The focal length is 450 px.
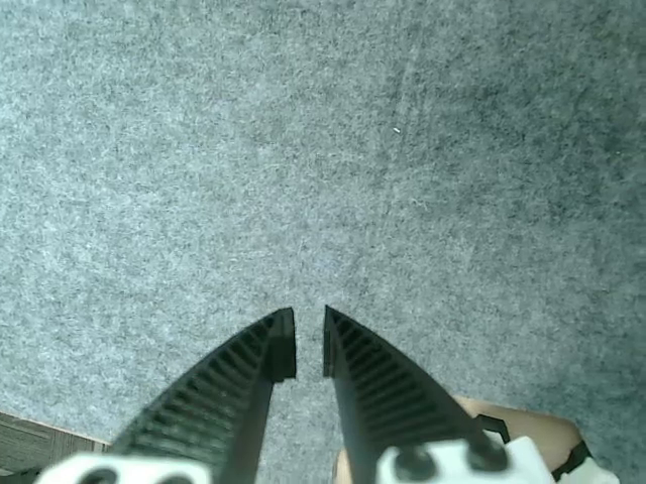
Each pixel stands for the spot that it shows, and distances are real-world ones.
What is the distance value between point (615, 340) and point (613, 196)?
72 mm

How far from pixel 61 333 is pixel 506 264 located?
25.4cm

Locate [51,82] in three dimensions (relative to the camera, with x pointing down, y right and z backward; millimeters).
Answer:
(-85, -142, -241)

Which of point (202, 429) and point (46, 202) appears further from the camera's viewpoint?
point (46, 202)

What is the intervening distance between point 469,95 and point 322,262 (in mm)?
109

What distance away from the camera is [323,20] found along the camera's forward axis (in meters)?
0.22

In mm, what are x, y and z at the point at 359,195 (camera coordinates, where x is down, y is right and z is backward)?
(-24, 20, -230)

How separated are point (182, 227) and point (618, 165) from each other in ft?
0.71

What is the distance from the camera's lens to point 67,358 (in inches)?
10.79

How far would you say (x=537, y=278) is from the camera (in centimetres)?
22.5

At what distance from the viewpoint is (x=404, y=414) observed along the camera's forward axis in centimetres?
8.8

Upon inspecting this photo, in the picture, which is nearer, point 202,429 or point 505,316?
point 202,429

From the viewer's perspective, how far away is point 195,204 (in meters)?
0.24

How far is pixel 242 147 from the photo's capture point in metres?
0.23

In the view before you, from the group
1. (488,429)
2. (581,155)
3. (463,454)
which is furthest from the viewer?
(488,429)

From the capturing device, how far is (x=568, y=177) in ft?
0.71

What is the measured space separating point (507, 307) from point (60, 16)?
0.888 ft

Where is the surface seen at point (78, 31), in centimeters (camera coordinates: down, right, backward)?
(-10.8, -12.4, -23.3)

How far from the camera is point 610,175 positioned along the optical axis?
213 millimetres

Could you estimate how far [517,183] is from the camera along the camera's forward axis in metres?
0.22

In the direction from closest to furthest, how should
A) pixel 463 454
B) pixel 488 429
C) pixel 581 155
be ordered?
pixel 463 454 < pixel 581 155 < pixel 488 429

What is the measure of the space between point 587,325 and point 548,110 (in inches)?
4.20

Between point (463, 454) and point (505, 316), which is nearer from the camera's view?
point (463, 454)
